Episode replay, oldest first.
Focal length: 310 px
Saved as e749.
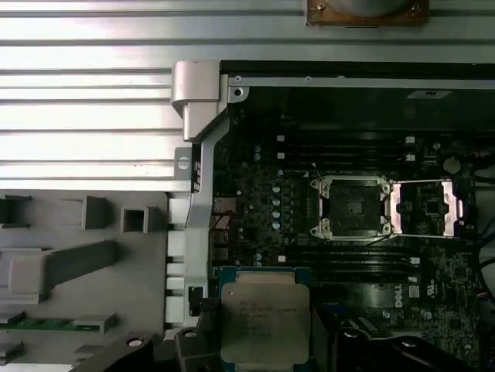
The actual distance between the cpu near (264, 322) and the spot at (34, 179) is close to 37.6 cm.
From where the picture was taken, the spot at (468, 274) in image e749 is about 35.0 cm away.
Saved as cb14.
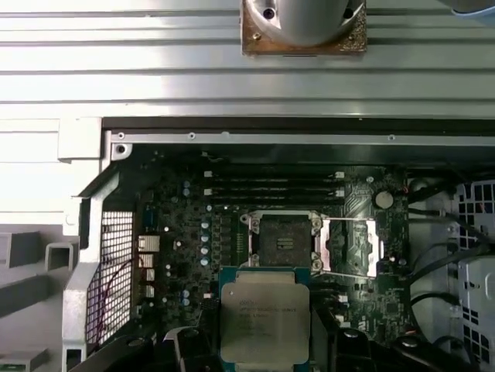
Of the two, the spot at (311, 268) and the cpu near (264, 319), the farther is the spot at (311, 268).
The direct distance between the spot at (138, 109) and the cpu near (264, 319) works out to 32.8 cm.
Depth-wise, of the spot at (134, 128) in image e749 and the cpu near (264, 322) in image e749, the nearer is the cpu near (264, 322) in image e749.
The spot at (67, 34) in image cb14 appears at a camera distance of 40.1 cm.
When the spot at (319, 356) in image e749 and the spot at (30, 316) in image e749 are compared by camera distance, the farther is the spot at (30, 316) in image e749.
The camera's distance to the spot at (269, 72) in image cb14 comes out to 39.2 cm.
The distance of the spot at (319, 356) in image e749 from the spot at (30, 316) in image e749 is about 38.6 cm.
